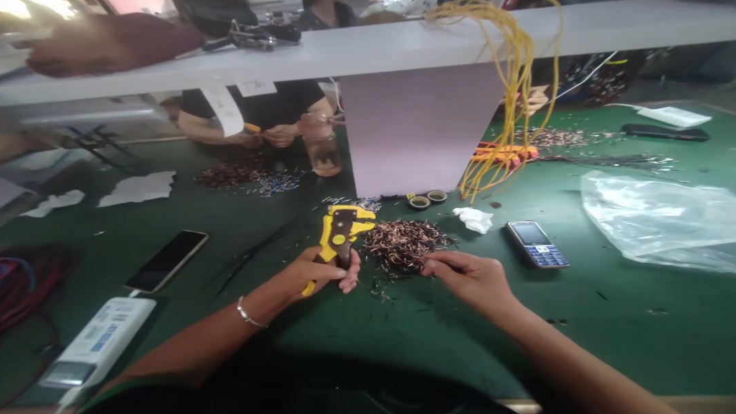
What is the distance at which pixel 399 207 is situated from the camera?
50.9cm

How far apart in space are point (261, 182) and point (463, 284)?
586 mm

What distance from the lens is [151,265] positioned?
16.43 inches

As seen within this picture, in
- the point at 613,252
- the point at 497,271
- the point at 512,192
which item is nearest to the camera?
the point at 497,271

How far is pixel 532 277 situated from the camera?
0.379m

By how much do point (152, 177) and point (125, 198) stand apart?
12.1 cm

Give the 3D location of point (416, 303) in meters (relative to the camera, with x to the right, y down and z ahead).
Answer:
(0.079, 0.209, 0.340)

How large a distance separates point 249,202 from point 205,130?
0.475 m

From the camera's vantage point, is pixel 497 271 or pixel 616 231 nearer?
pixel 497 271

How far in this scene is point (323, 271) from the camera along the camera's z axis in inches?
10.63

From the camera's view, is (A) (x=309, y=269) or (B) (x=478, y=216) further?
(B) (x=478, y=216)

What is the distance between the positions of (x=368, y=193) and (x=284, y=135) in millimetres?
376

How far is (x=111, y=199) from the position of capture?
569 mm

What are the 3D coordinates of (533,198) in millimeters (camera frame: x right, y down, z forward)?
(379, -22, 524)

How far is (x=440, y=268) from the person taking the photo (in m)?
0.276

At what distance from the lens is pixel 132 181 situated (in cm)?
64.0

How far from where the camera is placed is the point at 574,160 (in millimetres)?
618

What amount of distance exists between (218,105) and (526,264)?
0.541 metres

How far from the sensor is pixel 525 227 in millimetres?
436

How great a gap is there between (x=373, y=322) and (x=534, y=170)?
0.618 meters

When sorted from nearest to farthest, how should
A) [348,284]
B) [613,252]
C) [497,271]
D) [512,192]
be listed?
[497,271], [348,284], [613,252], [512,192]

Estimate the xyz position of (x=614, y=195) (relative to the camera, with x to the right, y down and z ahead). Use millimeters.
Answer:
(523, -31, 495)

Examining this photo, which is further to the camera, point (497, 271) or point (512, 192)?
point (512, 192)
